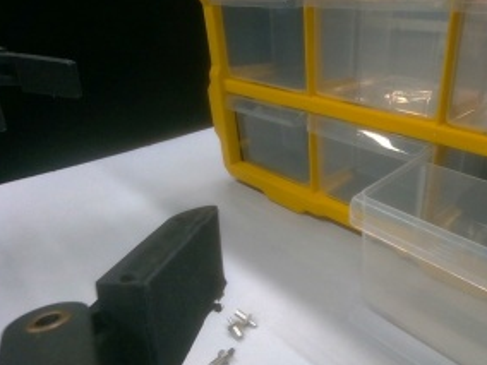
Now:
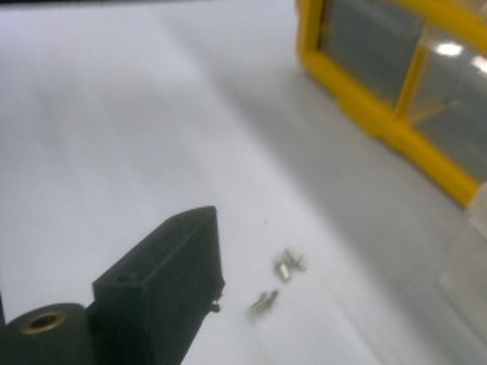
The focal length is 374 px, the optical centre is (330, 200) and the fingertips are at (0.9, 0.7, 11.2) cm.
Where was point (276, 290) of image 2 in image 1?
[232, 348]
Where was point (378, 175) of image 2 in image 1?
[310, 240]
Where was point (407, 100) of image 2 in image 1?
[316, 175]
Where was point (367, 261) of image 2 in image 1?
[310, 306]
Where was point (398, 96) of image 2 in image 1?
[309, 174]
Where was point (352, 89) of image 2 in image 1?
[275, 181]
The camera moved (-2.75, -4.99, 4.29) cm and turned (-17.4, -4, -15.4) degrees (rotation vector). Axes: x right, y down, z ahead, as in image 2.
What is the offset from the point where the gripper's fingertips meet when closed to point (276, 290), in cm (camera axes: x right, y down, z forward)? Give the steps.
In image 1: (232, 348)
Lens distortion: small
Without the rotation = (232, 348) rotated by (17.4, 4, 15.4) degrees = (246, 202)
Disparity in y = 202 - 290 = -88 px
Pixels from centre = 202 - 200 = 2 px
Depth = (focal length * move down - pixels from centre * move ahead) / disparity = (374 * (-4.99) - 2 * 4.29) / (-88) = (-1866.26 - 8.58) / (-88) = -1874.84 / (-88) = 21.3 cm
Right of the camera = (x - centre x) * depth / focal length = (276 - 330) * 21.3 / 374 = -3.1 cm
Down from the camera = (y - centre y) * depth / focal length = (290 - 200) * 21.3 / 374 = 5.1 cm
From the fingertips = (right, down, depth) - fingertips = (-3.1, 5.1, 21.3) - (0.9, 0.7, 11.2) = (-4.0, 4.4, 10.1) cm
Between the fingers? no
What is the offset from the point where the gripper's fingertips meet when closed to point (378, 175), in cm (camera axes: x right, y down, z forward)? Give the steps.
In image 1: (310, 240)
Lens distortion: small
Without the rotation = (310, 240) rotated by (17.4, 4, 15.4) degrees = (341, 123)
Disparity in y = 123 - 175 = -52 px
Pixels from centre = 123 - 200 = -77 px
Depth = (focal length * move down - pixels from centre * move ahead) / disparity = (374 * (-4.99) - (-77) * 4.29) / (-52) = (-1866.26 - (-330.33)) / (-52) = -1535.93 / (-52) = 29.5 cm
Right of the camera = (x - centre x) * depth / focal length = (378 - 330) * 29.5 / 374 = 3.8 cm
Down from the camera = (y - centre y) * depth / focal length = (175 - 200) * 29.5 / 374 = -2.0 cm
From the fingertips = (right, down, depth) - fingertips = (3.8, -2.0, 29.5) - (0.9, 0.7, 11.2) = (2.9, -2.7, 18.3) cm
Between the fingers? no
